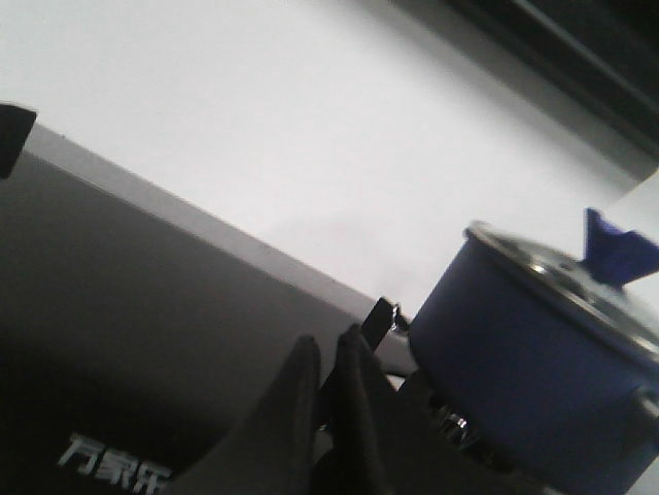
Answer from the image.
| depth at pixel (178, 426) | 250 mm |
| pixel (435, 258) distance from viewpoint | 612 mm |
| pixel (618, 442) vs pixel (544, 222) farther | Pixel (544, 222) |
